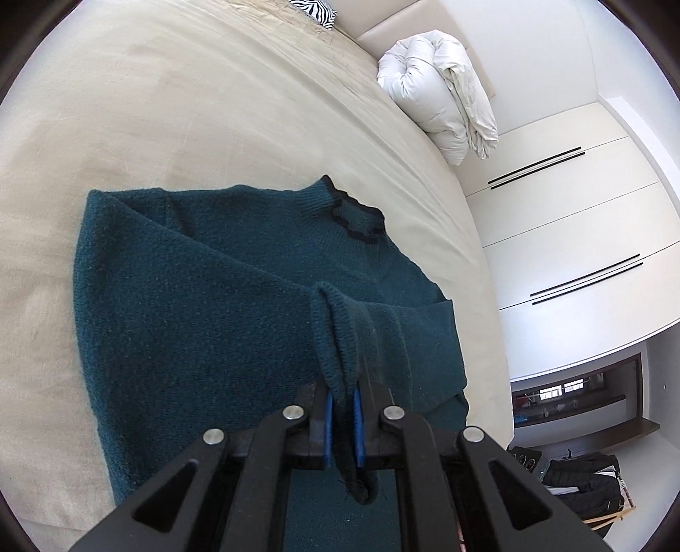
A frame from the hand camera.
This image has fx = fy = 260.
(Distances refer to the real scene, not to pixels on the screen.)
- Euclidean distance the spot at (239, 266) to the spot at (420, 331): 24cm
- the spot at (506, 430) depth estimate: 68cm
- nearer the camera, the spot at (540, 326) or the spot at (429, 343): the spot at (429, 343)
- distance from camera to the spot at (299, 133): 27cm
- sensor-to-spot at (357, 406) distance: 9cm
- 3D dist the spot at (357, 406) to the spot at (540, 326): 185cm
- farther from viewpoint the spot at (239, 266) vs the spot at (420, 331): the spot at (420, 331)
